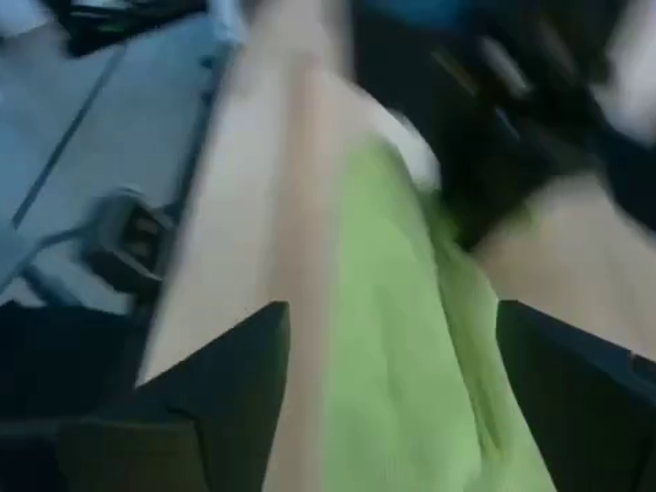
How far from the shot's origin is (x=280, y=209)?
289mm

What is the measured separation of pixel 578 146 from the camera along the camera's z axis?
13.9 cm

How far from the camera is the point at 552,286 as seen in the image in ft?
0.633

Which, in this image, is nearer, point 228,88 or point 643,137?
point 643,137

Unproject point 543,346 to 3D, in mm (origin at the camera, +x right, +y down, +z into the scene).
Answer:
(42, 20, 84)

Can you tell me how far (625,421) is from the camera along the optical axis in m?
0.062

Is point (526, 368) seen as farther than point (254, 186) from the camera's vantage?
No

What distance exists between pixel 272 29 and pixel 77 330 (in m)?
0.340

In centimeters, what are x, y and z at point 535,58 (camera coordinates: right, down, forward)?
(6.7, -6.1, 13.8)

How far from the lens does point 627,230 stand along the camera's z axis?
0.195 metres

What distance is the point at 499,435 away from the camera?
164mm

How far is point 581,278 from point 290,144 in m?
0.217

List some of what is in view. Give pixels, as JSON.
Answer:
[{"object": "green cloth", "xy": [405, 340]}]

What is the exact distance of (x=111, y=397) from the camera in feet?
0.809

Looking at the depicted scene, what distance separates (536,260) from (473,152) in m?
0.068

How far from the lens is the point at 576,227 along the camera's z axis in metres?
0.206

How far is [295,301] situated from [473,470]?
120 millimetres

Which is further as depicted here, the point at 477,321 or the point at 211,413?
the point at 477,321
